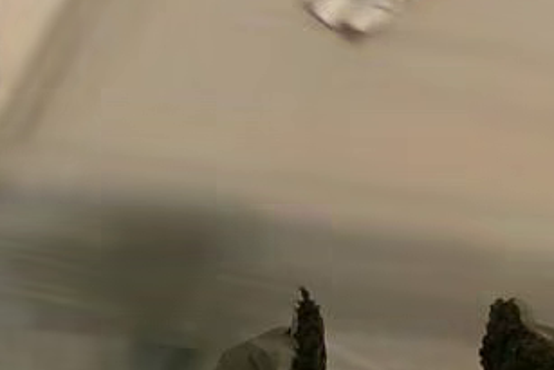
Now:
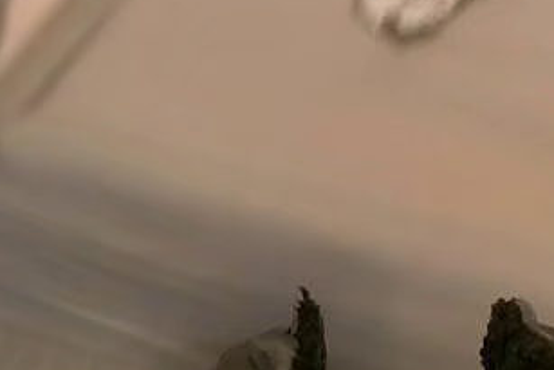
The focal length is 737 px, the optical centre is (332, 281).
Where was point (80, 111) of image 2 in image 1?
[79, 136]
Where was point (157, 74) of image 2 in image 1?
[145, 94]
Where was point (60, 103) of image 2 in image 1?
[58, 132]
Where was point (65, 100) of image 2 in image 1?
[63, 128]
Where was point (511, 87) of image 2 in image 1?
[454, 68]
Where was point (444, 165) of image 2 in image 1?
[411, 142]
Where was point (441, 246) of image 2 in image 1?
[418, 209]
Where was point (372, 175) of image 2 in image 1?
[353, 159]
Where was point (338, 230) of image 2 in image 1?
[329, 208]
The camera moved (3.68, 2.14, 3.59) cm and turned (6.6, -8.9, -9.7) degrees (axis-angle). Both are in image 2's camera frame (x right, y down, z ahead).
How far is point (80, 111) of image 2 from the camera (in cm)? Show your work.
In image 1: (79, 136)
Lens distortion: small
Without the rotation = (79, 136) rotated by (-6.6, 8.9, 9.7) degrees = (224, 197)
Shift in x = 224 - 80 = 144 px
Pixels from centre = 224 - 332 = -108 px
Depth = (focal length * move right - pixels from centre * move ahead) / shift = (737 * 3.68 - (-108) * 3.59) / 144 = (2712.16 - (-387.72)) / 144 = 3099.88 / 144 = 21.5 cm
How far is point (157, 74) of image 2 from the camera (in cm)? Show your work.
In image 1: (145, 94)
Lens distortion: small
Without the rotation = (145, 94) rotated by (-6.6, 8.9, 9.7) degrees = (291, 167)
Shift in x = 291 - 157 = 134 px
Pixels from centre = 291 - 332 = -41 px
Depth = (focal length * move right - pixels from centre * move ahead) / shift = (737 * 3.68 - (-41) * 3.59) / 134 = (2712.16 - (-147.19)) / 134 = 2859.35 / 134 = 21.3 cm
